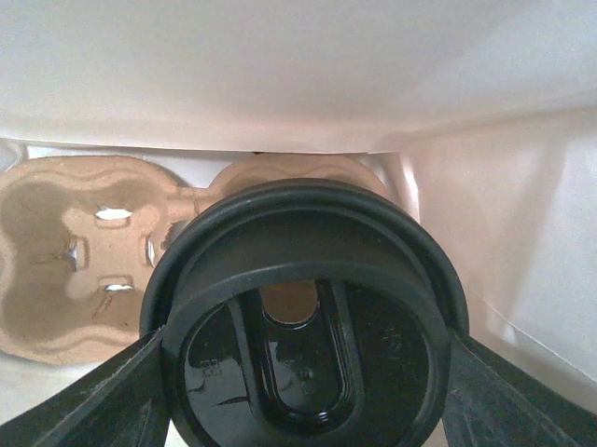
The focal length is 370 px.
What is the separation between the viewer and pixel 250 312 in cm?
8.3

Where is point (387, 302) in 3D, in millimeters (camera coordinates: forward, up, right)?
(80, -17, 20)

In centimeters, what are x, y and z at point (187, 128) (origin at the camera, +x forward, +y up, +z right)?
(15.3, 4.0, -4.5)

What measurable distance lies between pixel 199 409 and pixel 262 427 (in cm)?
1.5

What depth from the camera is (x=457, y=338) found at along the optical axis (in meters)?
0.077

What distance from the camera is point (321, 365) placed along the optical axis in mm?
87

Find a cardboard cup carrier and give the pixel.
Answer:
(75, 251)

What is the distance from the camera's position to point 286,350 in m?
0.087

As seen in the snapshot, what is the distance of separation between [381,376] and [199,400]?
42 millimetres

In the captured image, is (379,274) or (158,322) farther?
(158,322)

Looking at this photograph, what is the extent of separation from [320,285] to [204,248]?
30 mm

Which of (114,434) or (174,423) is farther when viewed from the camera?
(174,423)

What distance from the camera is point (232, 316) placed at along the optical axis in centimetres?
7.9

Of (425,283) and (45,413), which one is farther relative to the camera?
(425,283)

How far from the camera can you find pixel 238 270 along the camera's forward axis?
0.072 metres

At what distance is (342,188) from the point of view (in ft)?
0.276

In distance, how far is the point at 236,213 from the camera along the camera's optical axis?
0.086 m

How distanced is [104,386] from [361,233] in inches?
2.29
